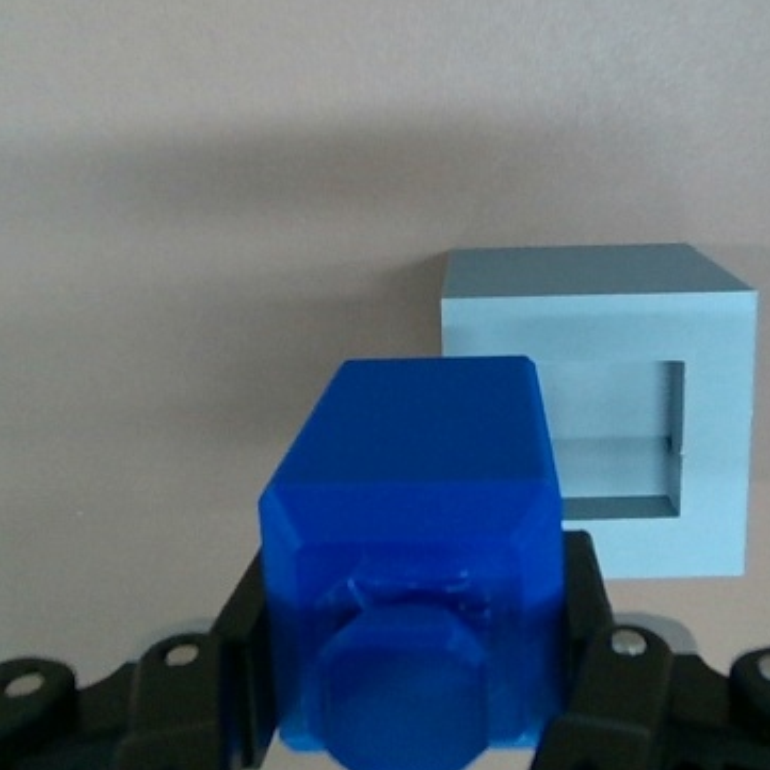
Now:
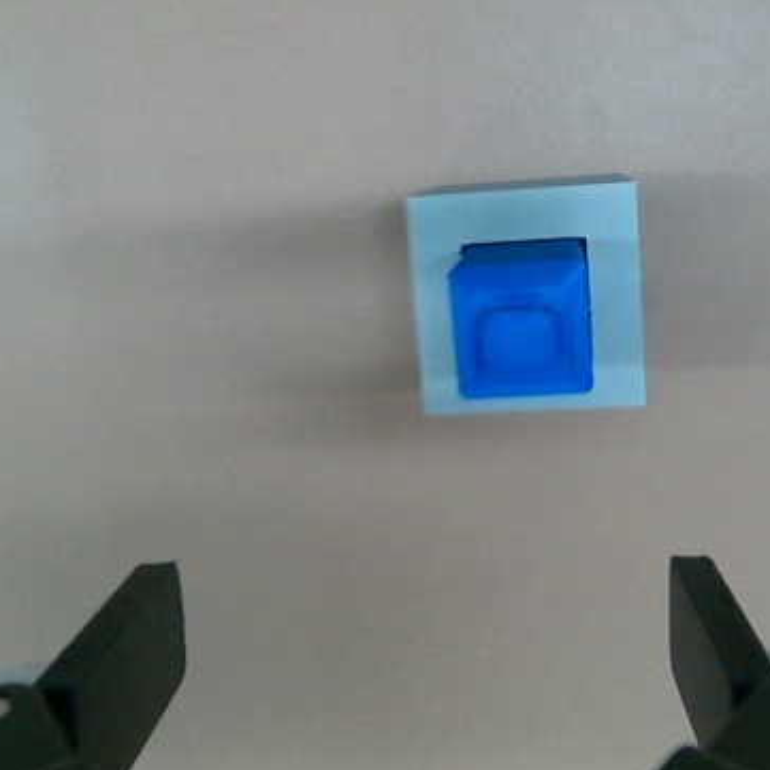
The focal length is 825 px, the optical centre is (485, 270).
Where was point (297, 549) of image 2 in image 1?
hidden
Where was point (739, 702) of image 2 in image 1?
on the gripper
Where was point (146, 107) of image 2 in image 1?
[59, 96]
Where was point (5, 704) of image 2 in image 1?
on the gripper
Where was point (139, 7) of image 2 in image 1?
out of view
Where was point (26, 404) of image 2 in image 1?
out of view
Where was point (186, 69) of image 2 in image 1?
[118, 45]
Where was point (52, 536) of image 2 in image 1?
out of view
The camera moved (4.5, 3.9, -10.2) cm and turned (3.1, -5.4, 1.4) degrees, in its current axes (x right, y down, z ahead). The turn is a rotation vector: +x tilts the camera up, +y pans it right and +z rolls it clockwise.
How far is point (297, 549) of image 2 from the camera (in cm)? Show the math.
Same point in image 1: hidden, so can't triangulate
Depth by eye ≈ 44.3 cm
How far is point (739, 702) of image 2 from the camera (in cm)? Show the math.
Same point in image 1: it moves with the camera, so can't triangulate
Depth by eye ≈ 10.2 cm
